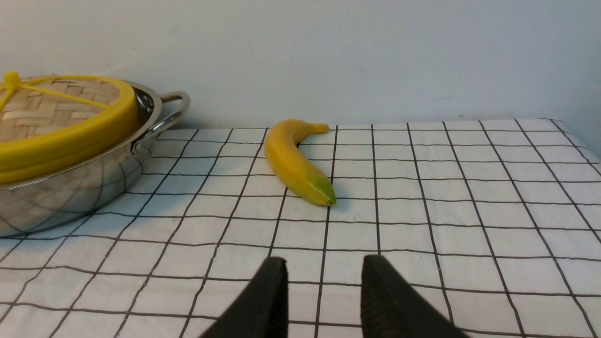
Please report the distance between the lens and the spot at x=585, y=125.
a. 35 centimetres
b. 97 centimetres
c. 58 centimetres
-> c
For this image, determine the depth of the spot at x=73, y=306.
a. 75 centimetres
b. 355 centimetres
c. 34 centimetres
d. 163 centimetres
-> c
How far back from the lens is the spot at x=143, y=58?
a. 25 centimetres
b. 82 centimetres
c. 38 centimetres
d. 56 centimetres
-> d
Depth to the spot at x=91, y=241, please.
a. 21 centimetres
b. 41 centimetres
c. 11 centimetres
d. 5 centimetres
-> b
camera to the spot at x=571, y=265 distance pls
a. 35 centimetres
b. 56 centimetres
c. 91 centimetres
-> a
